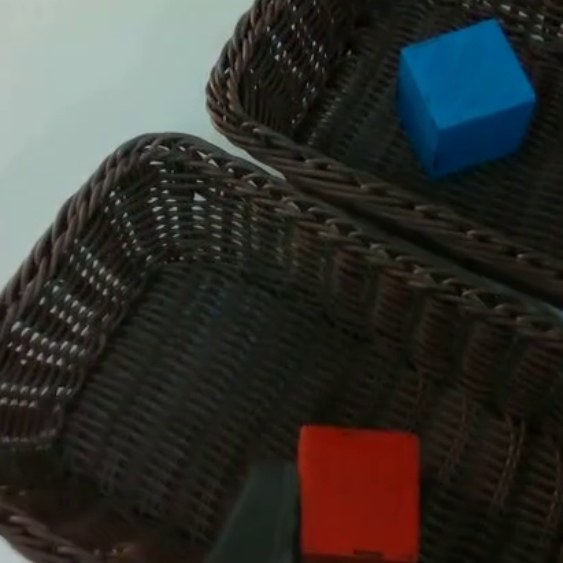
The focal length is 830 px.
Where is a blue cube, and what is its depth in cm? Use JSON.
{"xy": [467, 96], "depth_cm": 39.2}
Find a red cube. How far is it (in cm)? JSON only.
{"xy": [360, 473], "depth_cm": 33.3}
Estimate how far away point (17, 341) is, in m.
0.38
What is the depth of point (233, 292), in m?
0.42
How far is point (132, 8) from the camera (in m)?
0.51
